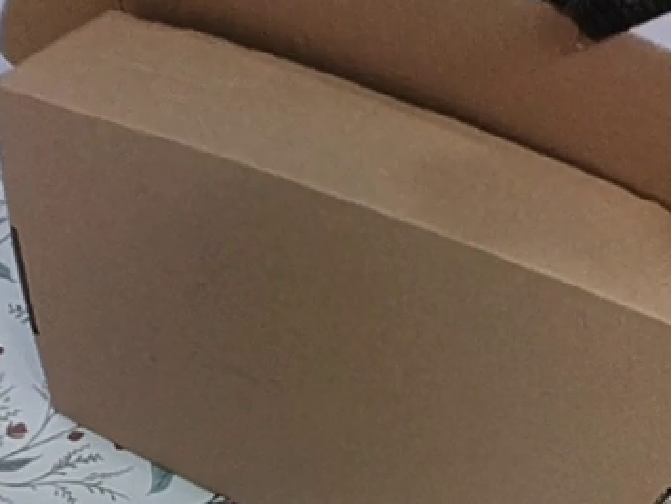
Does pixel x=277, y=92 sit beyond the 0.3 meters mark from the camera? No.
Can you tell me whether pixel x=147, y=168 or pixel x=307, y=420 is closer to the camera? Pixel x=147, y=168 is closest.
I'd like the distance from the camera to pixel x=490, y=464. In metres, please. 0.21 meters or so.
